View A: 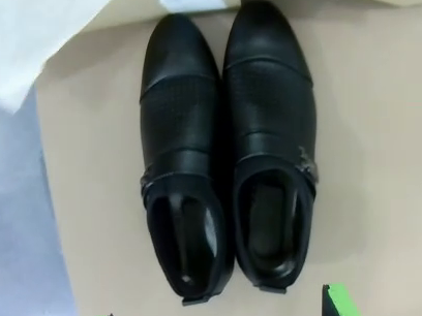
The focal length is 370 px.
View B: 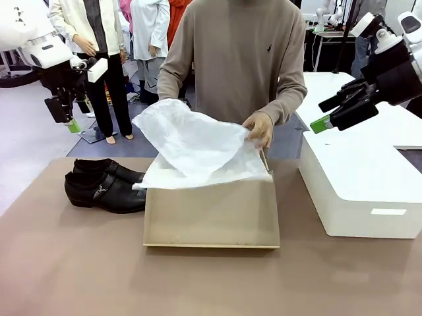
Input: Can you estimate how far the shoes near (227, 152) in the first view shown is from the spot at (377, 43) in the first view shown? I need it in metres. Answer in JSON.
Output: {"answer_m": 0.205}
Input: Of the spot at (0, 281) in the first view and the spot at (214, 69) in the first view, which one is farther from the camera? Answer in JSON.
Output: {"answer": "spot at (0, 281) in the first view"}
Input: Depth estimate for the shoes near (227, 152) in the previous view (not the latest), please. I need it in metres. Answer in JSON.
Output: {"answer_m": 0.328}
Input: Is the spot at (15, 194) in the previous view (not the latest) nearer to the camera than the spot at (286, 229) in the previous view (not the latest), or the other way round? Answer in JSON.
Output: {"answer": "spot at (286, 229) in the previous view (not the latest)"}
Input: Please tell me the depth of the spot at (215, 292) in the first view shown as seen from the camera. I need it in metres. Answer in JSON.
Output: {"answer_m": 0.322}
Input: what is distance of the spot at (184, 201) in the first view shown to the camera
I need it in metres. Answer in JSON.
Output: {"answer_m": 0.321}
